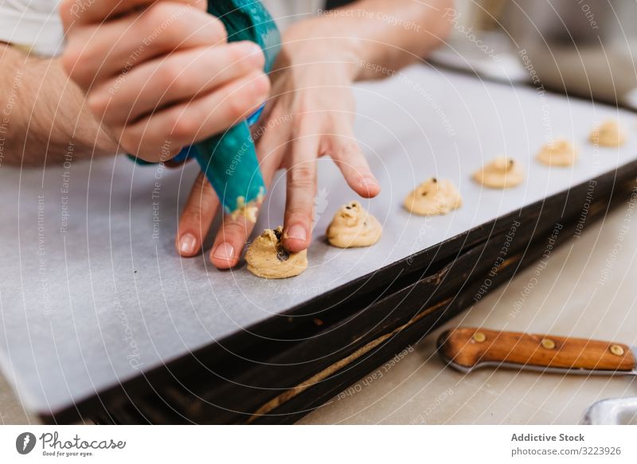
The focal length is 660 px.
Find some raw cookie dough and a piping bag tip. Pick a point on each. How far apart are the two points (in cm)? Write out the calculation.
Raw cookie dough: at (274, 257), depth ≈ 43.4 cm
Piping bag tip: at (233, 170), depth ≈ 40.2 cm
Gap in the image plane ≈ 5.9 cm
Depth gap = 43.4 − 40.2 = 3.2 cm
Total distance = √(gap in the image plane² + depth gap²) = √(5.9² + 3.2²) = 6.7 cm
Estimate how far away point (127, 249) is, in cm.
46.2
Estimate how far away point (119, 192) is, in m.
0.526
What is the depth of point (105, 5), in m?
0.343
